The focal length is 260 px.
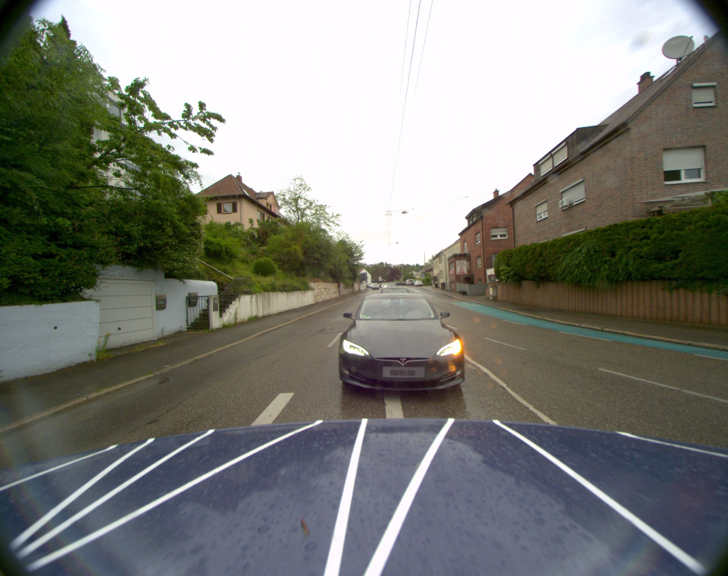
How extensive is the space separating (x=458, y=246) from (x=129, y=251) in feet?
142

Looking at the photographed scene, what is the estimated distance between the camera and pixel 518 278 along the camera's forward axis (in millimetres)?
16860

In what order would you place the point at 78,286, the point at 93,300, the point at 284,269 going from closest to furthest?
the point at 78,286 → the point at 93,300 → the point at 284,269

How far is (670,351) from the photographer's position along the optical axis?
671 cm

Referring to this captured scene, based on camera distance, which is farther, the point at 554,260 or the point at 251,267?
the point at 251,267

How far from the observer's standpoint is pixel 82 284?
5985 millimetres

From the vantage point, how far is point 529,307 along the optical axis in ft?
52.6

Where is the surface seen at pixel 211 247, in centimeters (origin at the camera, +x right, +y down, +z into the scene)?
(-876, -244, 1451)

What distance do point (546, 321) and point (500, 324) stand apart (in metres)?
2.28

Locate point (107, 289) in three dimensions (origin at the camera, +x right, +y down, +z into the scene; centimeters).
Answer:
(-776, -3, 769)

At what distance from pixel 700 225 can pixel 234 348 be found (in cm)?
1581

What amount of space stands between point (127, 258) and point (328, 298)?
2160cm

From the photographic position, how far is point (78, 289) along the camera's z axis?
5.90 metres

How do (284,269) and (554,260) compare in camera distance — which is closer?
(554,260)

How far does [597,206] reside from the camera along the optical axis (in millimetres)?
13838

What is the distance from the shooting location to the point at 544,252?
1387cm

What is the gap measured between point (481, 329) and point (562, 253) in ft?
22.4

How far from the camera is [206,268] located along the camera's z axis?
1411 centimetres

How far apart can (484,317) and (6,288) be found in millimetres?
15615

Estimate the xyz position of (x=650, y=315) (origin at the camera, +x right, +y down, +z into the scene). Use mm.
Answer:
(11175, 979, 10011)

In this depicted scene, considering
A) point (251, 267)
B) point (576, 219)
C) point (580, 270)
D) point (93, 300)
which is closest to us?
point (93, 300)

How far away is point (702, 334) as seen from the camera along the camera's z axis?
322 inches
